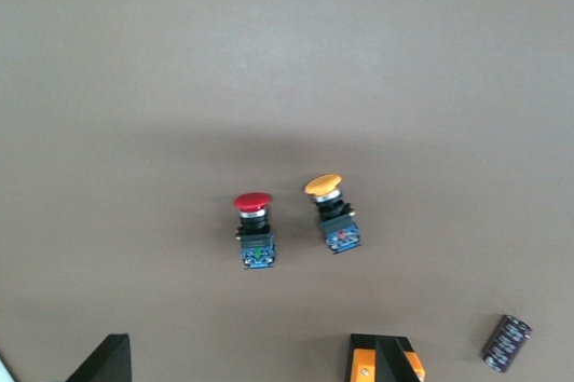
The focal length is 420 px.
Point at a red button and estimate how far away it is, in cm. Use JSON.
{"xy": [255, 228], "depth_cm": 44.5}
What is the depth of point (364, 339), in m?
0.501
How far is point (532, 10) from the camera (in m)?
0.415
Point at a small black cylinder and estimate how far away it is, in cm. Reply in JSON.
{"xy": [505, 341], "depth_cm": 48.2}
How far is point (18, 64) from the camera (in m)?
0.432
